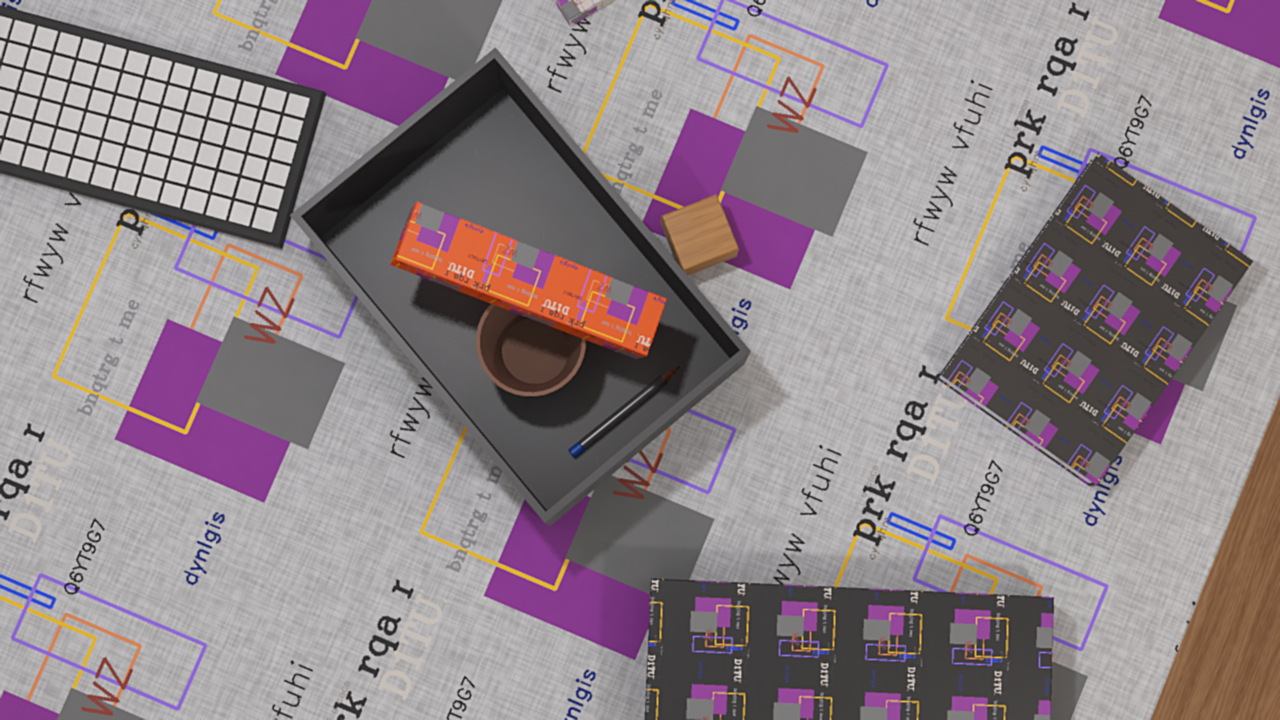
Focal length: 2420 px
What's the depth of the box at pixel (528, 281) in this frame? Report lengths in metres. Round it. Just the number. 1.8
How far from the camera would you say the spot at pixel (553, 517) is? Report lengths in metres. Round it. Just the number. 1.8
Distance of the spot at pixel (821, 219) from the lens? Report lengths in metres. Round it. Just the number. 1.9
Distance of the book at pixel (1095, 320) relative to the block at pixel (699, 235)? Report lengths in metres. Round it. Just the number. 0.3
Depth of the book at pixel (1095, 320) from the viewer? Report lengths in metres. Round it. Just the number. 1.9
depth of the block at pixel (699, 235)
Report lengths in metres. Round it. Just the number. 1.9
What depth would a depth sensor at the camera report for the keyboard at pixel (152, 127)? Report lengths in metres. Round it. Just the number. 1.9
